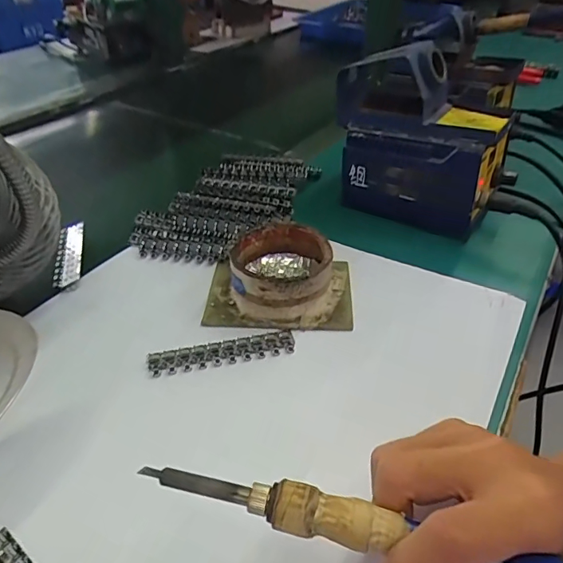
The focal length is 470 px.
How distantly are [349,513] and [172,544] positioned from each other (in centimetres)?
10.7

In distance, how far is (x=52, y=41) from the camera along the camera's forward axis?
3.303ft

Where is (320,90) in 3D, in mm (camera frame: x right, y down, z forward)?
(70, -341, 834)

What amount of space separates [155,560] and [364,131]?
1.330 feet

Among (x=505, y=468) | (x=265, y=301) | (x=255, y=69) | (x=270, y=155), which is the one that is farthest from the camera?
(x=255, y=69)

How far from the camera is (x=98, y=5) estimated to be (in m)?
0.877

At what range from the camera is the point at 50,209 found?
35.3cm

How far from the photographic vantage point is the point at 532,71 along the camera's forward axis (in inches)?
33.18

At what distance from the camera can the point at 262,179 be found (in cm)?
53.9

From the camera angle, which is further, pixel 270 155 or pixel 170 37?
pixel 170 37

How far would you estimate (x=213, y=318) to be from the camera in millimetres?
378

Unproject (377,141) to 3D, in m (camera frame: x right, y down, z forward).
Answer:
(0.096, -0.140, 0.467)

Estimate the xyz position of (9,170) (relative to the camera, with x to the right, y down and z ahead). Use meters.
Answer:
(-0.155, -0.063, 0.266)

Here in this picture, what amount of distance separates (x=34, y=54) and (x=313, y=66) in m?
0.639

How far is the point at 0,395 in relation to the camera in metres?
0.263

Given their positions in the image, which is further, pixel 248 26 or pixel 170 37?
pixel 248 26

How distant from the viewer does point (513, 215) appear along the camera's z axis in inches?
17.41

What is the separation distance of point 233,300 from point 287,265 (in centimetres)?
6.3

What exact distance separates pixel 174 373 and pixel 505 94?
541 mm

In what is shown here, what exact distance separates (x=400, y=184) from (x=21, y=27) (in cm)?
232.0

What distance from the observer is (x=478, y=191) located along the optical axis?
0.460 metres

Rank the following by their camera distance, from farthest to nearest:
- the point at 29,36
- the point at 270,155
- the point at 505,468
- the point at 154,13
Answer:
1. the point at 29,36
2. the point at 154,13
3. the point at 270,155
4. the point at 505,468

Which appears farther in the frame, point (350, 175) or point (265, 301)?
point (350, 175)
